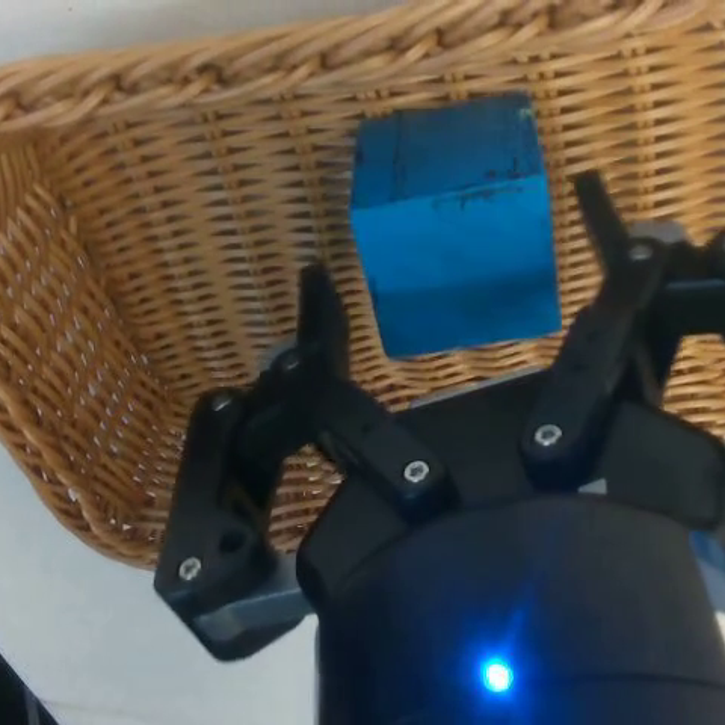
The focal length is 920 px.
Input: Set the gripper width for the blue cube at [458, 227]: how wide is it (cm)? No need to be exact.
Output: 5cm.
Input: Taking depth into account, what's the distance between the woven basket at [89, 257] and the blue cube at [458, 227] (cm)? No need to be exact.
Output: 14cm.
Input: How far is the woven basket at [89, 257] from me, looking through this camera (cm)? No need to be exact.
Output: 31cm.
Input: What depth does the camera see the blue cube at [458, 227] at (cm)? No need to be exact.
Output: 23cm.
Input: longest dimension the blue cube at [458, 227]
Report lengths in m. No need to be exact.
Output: 0.07m.
